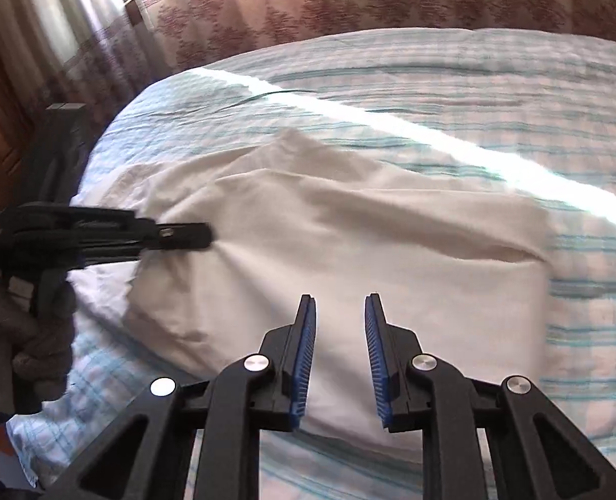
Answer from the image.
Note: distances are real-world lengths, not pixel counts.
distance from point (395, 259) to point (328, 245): 4.3 centimeters.
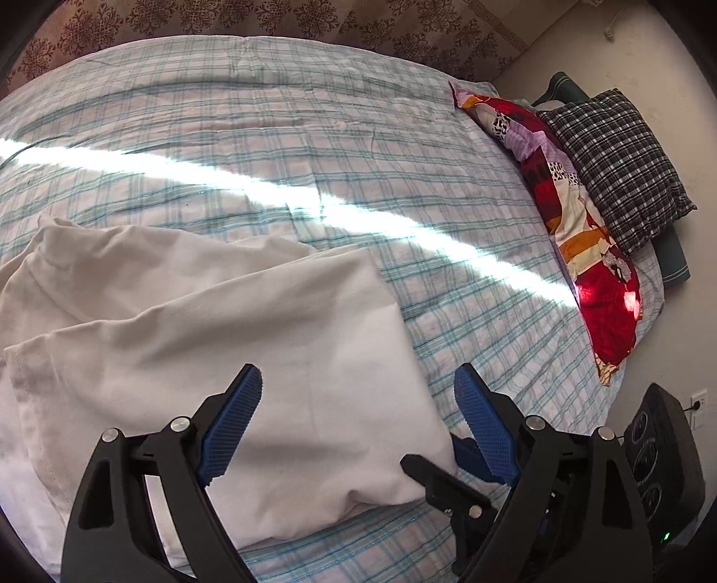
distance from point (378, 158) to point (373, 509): 33.0 centimeters.
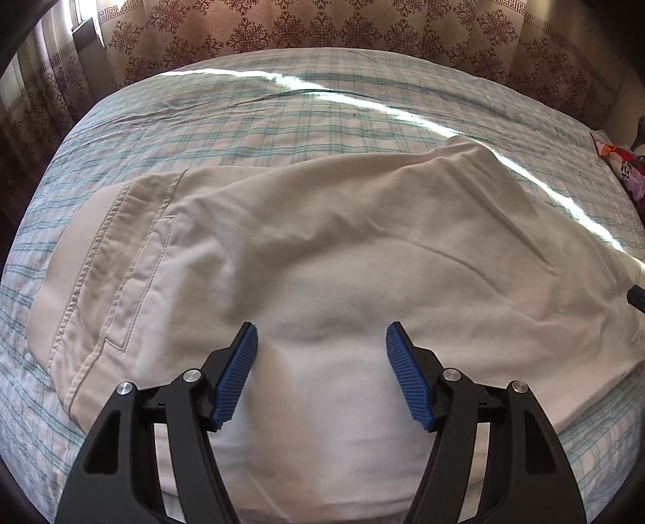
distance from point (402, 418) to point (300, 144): 22.5 centimeters.
